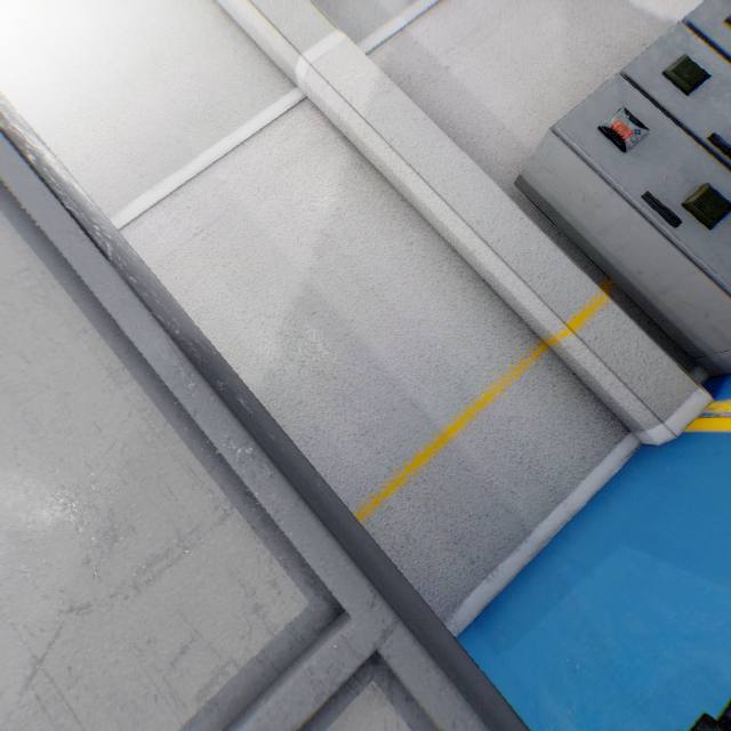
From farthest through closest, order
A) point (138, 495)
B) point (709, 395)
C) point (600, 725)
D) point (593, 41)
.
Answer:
point (593, 41) > point (709, 395) > point (600, 725) > point (138, 495)

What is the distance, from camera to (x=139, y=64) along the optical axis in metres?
3.24

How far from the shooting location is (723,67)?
2.64m

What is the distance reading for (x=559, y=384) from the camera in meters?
2.84

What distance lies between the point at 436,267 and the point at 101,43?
3621 mm

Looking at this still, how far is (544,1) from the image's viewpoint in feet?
11.4

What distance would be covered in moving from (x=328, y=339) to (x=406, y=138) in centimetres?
172

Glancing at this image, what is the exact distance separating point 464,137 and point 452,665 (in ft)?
12.0

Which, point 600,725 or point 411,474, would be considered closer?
point 600,725

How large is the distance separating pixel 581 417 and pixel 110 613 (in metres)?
3.02

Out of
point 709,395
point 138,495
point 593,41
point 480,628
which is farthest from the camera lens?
point 593,41

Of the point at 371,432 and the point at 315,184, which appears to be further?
the point at 315,184

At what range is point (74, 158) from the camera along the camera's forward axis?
3070mm

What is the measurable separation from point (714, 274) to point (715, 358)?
739 millimetres

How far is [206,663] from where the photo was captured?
0.63 metres

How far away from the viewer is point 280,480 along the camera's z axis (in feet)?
2.07

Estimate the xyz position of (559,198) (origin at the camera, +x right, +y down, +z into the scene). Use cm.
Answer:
(151, -131, 285)

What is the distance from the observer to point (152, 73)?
3230 millimetres

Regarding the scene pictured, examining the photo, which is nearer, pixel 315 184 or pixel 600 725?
pixel 600 725

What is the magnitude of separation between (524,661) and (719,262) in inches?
106

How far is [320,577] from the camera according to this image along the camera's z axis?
0.61 meters

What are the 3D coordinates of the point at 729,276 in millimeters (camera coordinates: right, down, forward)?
(2335, -568, 2346)

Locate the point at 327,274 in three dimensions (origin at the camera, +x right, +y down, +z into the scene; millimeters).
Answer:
(-309, -733, 2951)
